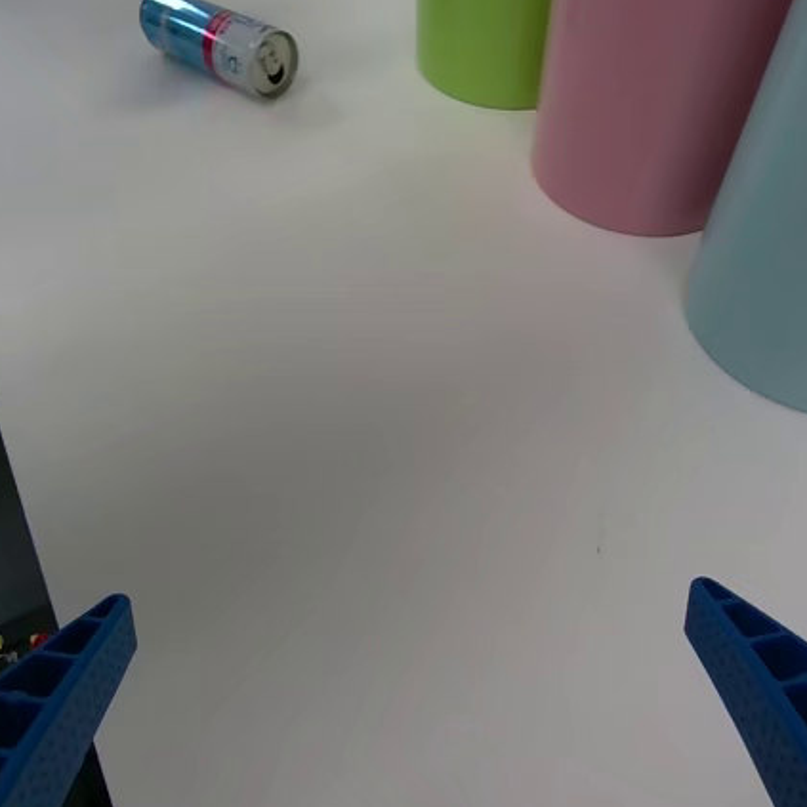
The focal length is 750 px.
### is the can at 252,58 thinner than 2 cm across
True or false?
False.

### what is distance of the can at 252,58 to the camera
53.7 cm from the camera.

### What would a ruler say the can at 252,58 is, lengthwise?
It measures roughly 13.0 cm.

